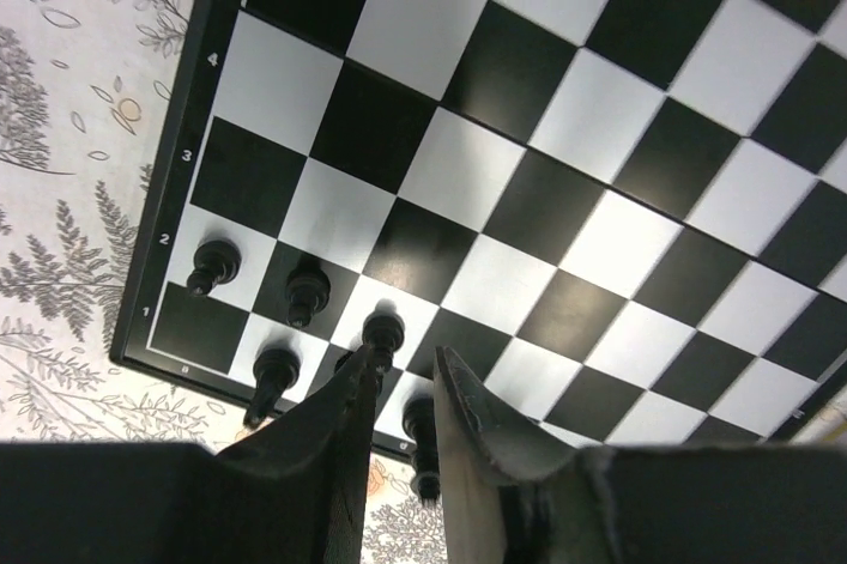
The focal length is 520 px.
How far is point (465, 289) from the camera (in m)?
0.19
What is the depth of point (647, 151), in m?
0.17
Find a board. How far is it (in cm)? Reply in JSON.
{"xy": [585, 179], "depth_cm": 17.1}
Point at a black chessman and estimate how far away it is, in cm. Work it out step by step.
Pixel: (218, 256)
Edge pixels: (194, 264), (235, 275)
Size in pixels = √((235 - 194)² + (275 - 264)²) = 42 px
Real size ≈ 1.4 cm
Depth = focal length · real size / size in pixels = 520 · 1.4 / 42 = 17.3 cm
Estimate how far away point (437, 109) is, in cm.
16.2
